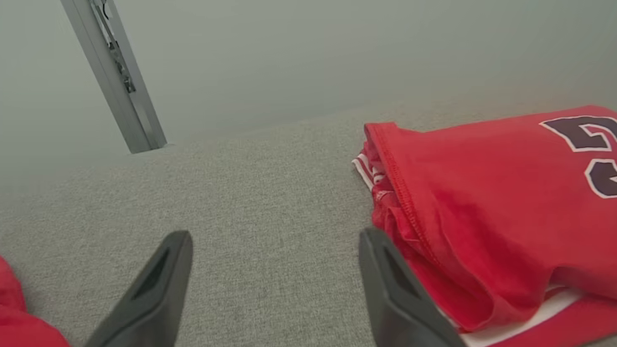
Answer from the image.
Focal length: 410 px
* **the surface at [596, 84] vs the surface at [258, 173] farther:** the surface at [596, 84]
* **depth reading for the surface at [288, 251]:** 264 millimetres
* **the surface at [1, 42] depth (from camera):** 625 millimetres
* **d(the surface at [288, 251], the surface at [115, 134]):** 584 millimetres
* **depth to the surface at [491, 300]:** 187 millimetres
